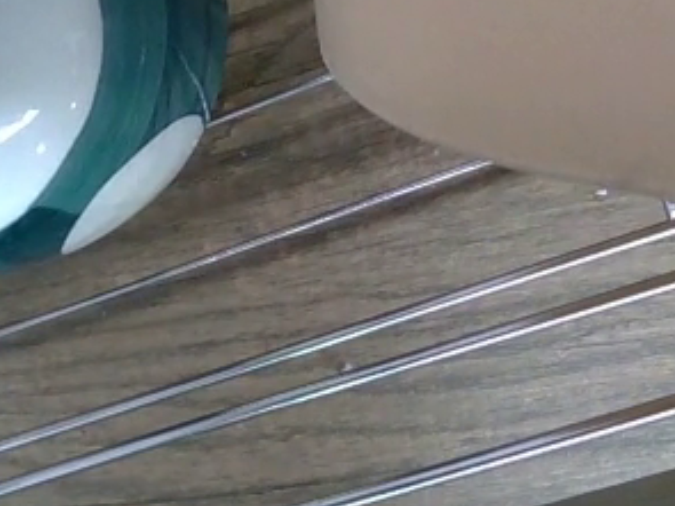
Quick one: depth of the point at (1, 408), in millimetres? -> The point at (1, 408) sits about 266 millimetres away.
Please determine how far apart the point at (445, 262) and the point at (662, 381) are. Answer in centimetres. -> Close to 6.5 centimetres.
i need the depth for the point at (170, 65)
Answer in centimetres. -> It's about 17.2 centimetres away.
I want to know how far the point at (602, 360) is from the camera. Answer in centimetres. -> Somewhere near 23.5 centimetres.
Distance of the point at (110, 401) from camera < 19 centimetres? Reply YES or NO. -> NO
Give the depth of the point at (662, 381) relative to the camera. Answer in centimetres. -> Looks like 23.4 centimetres.
